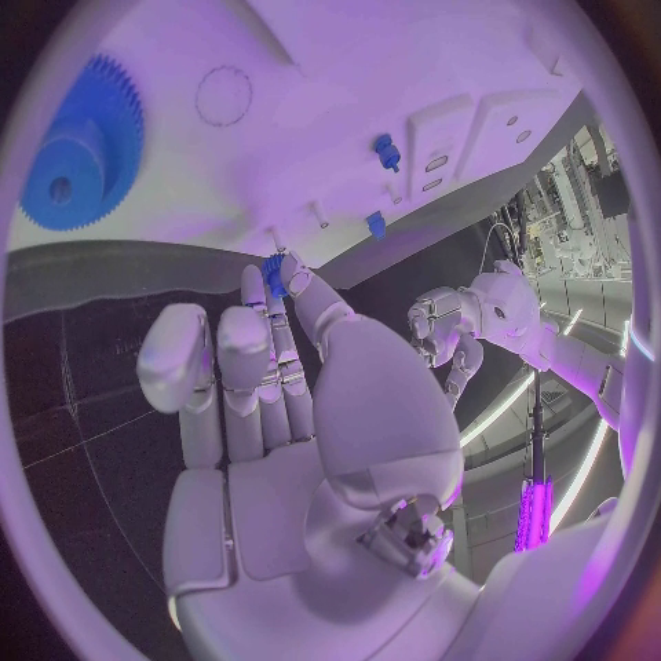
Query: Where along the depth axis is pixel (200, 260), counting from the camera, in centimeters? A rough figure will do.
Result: 14 cm or so.
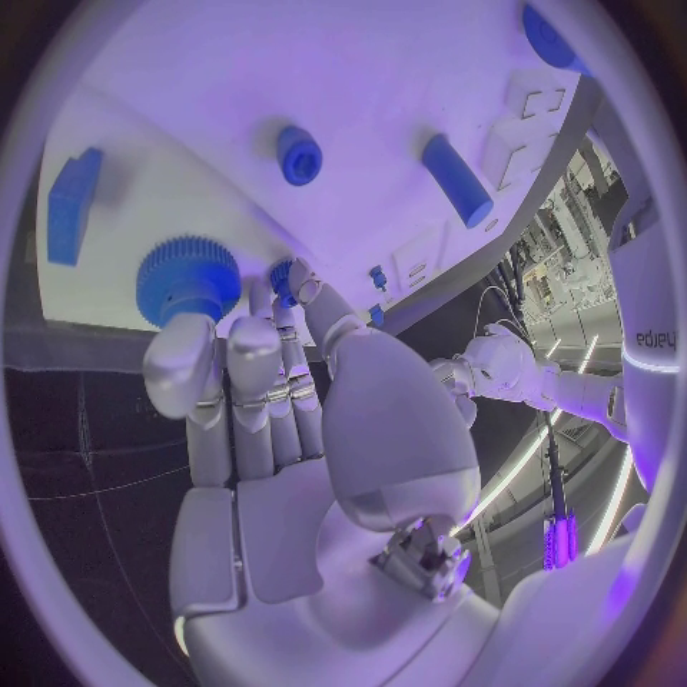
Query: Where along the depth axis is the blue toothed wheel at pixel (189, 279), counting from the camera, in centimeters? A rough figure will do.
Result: 8 cm or so.
